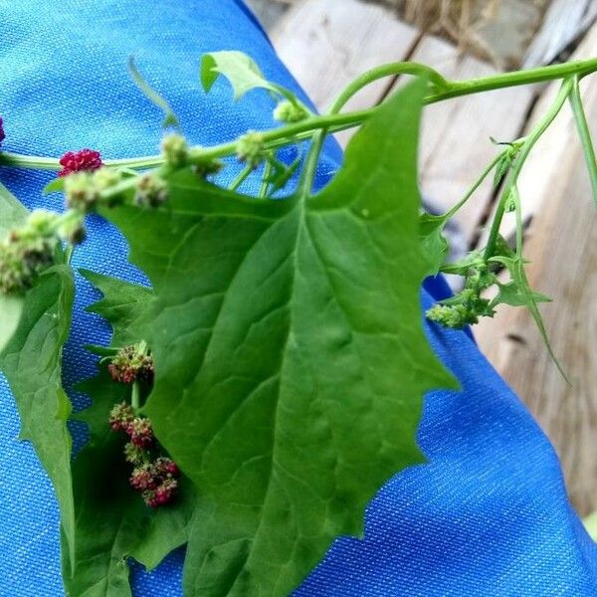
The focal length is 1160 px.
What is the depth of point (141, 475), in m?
0.245
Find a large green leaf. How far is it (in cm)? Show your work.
Position in the image: (107, 477)
Endpoints: (113, 280), (116, 596)
Span in the image = √((116 - 113)² + (596 - 280)²) = 316 px
Real span ≈ 6.9 cm
Depth = focal length × real span / span in the image = 1160 × 6.9 / 316 = 25.3 cm
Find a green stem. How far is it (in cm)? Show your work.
Position in the image: (521, 162)
Endpoints: (484, 260), (567, 79)
Span in the image = √((567 - 484)² + (260 - 79)²) = 199 px
Real span ≈ 4.2 cm
Depth = focal length × real span / span in the image = 1160 × 4.2 / 199 = 24.5 cm
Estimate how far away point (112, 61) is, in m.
0.319
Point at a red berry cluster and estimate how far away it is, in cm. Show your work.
Position in the image: (143, 459)
Endpoints: (119, 404), (166, 502)
Span in the image = √((166 - 119)² + (502 - 404)²) = 109 px
Real span ≈ 2.3 cm
Depth = focal length × real span / span in the image = 1160 × 2.3 / 109 = 24.5 cm
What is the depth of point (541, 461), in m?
0.316
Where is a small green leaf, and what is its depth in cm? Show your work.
Position in the image: (526, 298)
Endpoints: (503, 256), (568, 382)
Span in the image = √((568 - 503)² + (382 - 256)²) = 142 px
Real span ≈ 3.1 cm
Depth = focal length × real span / span in the image = 1160 × 3.1 / 142 = 25.3 cm
